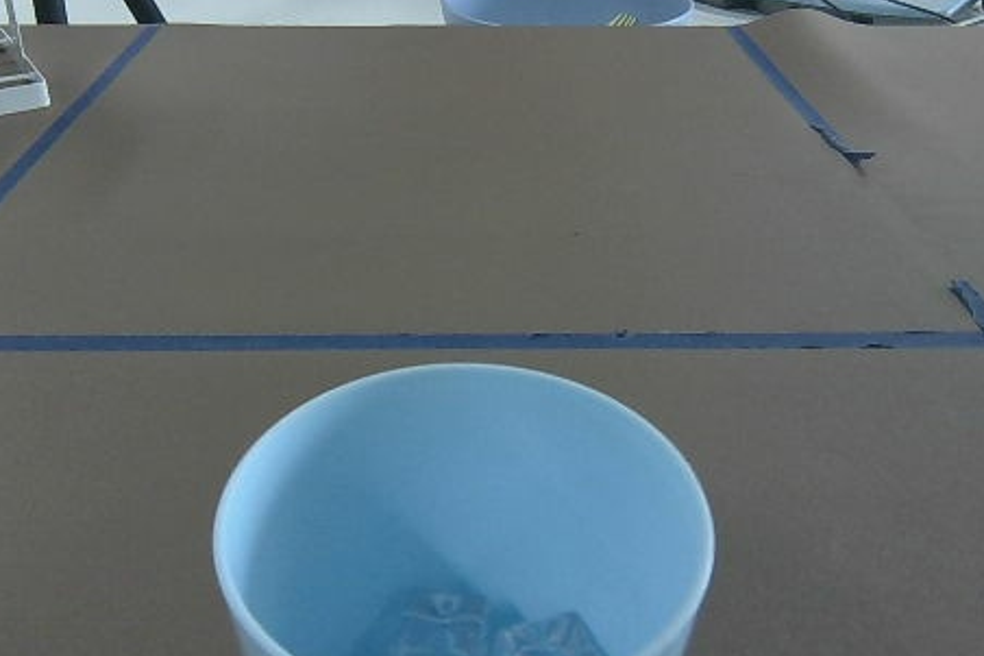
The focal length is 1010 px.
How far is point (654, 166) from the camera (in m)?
0.492
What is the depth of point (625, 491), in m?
0.185
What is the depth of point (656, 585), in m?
0.181
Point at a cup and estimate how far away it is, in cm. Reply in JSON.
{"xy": [510, 484], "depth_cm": 19.8}
